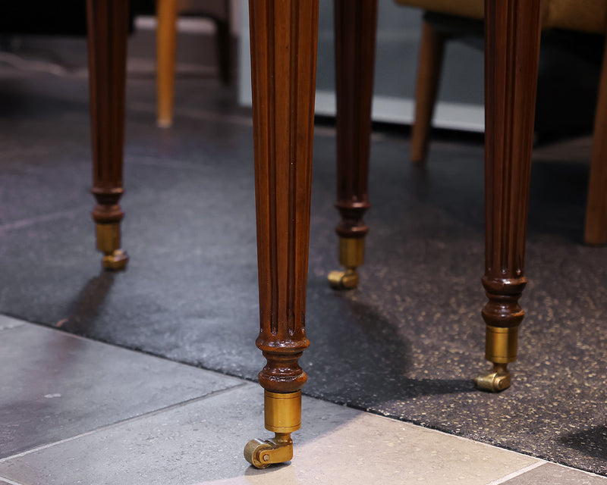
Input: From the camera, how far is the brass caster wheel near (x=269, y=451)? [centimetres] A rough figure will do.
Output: Roughly 101 centimetres from the viewpoint.
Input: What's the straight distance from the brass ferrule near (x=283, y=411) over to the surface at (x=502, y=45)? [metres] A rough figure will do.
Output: Best guess: 0.38 metres.
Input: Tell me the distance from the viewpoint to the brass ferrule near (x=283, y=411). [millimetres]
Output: The depth is 1005 millimetres.
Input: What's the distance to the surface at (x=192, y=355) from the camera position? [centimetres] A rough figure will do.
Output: Its depth is about 126 centimetres.
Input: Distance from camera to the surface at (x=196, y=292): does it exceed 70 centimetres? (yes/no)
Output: Yes
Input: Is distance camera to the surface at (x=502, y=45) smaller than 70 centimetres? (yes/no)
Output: No
